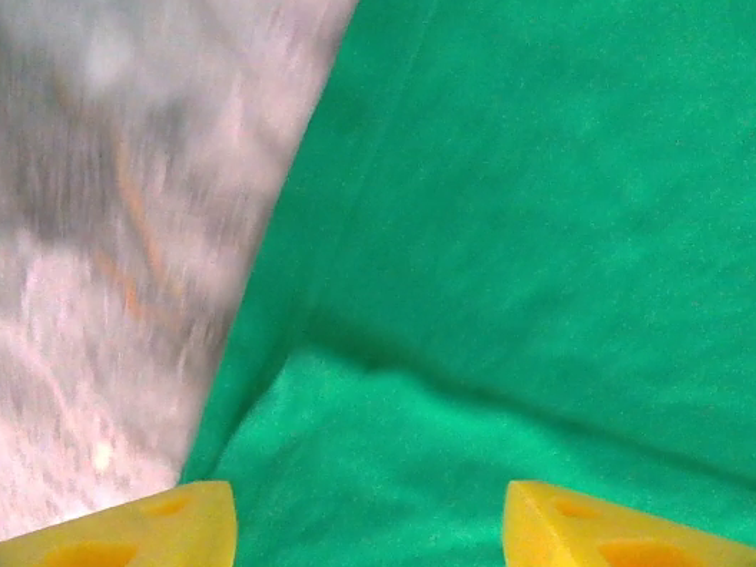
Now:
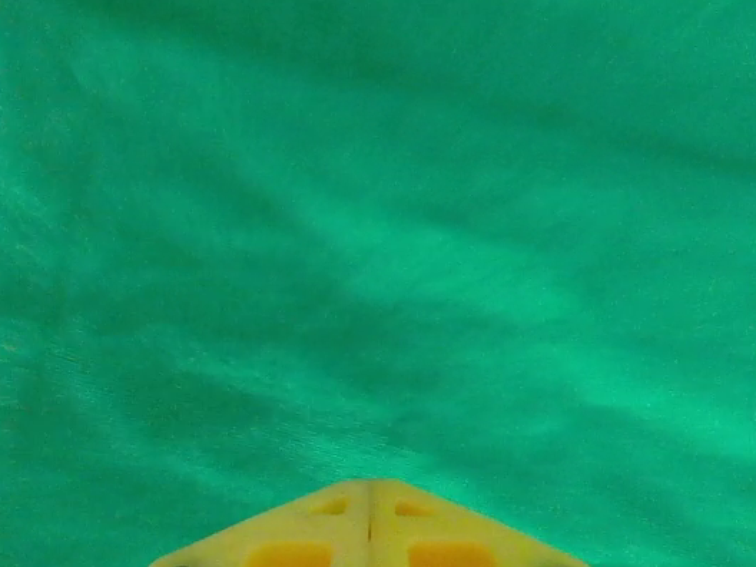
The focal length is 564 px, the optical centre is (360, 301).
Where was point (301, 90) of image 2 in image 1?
[465, 247]
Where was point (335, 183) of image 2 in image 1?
[477, 311]
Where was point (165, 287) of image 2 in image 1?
[353, 367]
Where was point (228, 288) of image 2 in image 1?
[394, 373]
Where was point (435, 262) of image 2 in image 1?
[532, 371]
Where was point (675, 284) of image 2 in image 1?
[684, 403]
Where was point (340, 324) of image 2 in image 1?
[464, 405]
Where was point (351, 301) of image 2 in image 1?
[474, 391]
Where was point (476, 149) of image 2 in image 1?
[569, 299]
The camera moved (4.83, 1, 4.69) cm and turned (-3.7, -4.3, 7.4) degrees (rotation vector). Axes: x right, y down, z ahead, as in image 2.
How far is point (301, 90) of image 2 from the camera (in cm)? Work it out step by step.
Match in image 1: (465, 247)
Lens distortion: small
Without the rotation = (465, 247) rotated by (3.7, 4.3, -7.4) degrees = (500, 193)
Parallax in x = 500 - 301 = 199 px
Pixels from centre = 500 - 360 = 140 px
Depth = (focal length * move right - pixels from centre * move ahead) / parallax = (564 * 4.83 - 140 * 4.69) / 199 = (2724.12 - 656.6) / 199 = 2067.52 / 199 = 10.4 cm
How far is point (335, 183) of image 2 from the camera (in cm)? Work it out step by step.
Match in image 1: (477, 311)
Lens distortion: small
Without the rotation = (477, 311) rotated by (3.7, 4.3, -7.4) degrees = (520, 256)
Parallax in x = 520 - 335 = 185 px
Pixels from centre = 520 - 360 = 160 px
Depth = (focal length * move right - pixels from centre * move ahead) / parallax = (564 * 4.83 - 160 * 4.69) / 185 = (2724.12 - 750.4) / 185 = 1973.72 / 185 = 10.7 cm
